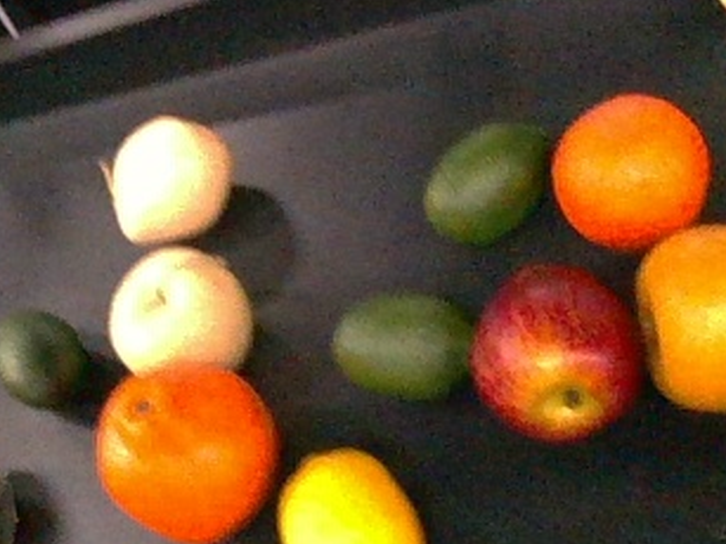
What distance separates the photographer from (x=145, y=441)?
473 millimetres

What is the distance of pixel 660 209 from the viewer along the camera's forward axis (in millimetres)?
492

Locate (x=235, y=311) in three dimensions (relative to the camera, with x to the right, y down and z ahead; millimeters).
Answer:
(-76, 23, 555)

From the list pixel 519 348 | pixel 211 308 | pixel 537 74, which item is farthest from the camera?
pixel 537 74

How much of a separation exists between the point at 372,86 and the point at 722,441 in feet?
1.170

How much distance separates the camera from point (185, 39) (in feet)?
2.449

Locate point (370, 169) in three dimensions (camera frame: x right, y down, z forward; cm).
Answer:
(0.4, -6.9, 64.0)

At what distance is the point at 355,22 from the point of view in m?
0.723

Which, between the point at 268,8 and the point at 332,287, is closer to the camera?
the point at 332,287

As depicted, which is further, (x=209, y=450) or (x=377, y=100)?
(x=377, y=100)

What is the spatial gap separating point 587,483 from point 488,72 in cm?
30.4

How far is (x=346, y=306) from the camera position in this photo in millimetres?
583

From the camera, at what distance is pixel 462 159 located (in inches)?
21.78

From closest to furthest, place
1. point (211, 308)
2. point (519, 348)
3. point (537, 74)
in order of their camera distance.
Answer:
1. point (519, 348)
2. point (211, 308)
3. point (537, 74)

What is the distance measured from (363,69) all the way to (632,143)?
26.4cm

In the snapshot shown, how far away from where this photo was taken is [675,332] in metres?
0.432

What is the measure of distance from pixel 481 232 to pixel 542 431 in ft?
0.453

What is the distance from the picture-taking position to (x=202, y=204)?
24.26 inches

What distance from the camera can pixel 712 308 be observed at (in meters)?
0.426

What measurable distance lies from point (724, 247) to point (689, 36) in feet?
0.723

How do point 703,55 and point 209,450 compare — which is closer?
point 209,450

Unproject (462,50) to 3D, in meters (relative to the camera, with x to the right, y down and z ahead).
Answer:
(0.069, -0.156, 0.673)

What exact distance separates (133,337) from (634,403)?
0.926 ft
